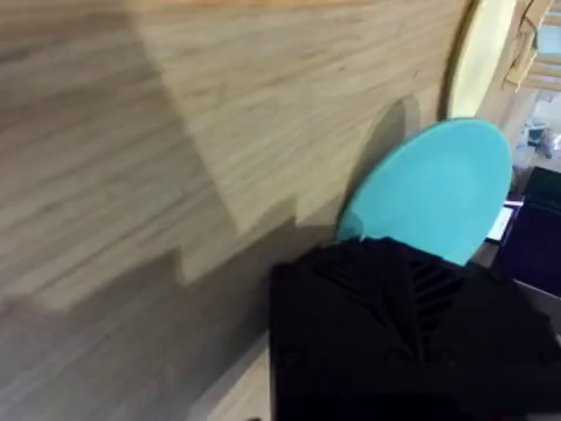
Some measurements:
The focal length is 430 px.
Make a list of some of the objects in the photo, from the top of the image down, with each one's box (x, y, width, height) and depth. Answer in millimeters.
- pale yellow plate: [448, 0, 69, 118], 293 mm
- turquoise plate: [338, 118, 174, 147], 190 mm

